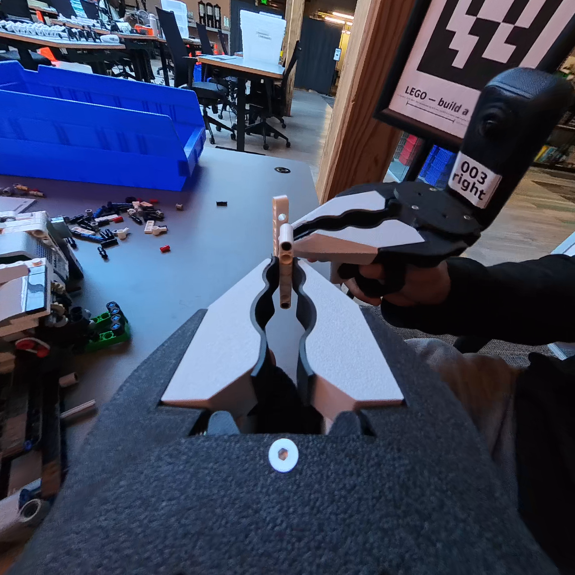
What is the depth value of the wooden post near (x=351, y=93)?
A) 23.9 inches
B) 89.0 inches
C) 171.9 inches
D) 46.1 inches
A
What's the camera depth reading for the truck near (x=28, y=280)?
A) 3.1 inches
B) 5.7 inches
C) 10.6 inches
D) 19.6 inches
B
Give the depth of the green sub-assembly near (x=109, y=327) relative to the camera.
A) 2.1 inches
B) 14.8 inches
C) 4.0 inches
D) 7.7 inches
D
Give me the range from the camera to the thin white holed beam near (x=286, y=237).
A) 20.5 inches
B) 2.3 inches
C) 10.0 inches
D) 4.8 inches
D
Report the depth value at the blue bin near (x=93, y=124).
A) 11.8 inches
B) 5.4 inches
A
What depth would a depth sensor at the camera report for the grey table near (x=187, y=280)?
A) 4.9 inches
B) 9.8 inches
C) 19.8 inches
B
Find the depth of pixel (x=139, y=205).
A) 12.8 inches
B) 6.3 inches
A
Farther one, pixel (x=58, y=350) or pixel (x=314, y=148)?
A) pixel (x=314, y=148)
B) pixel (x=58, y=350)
A
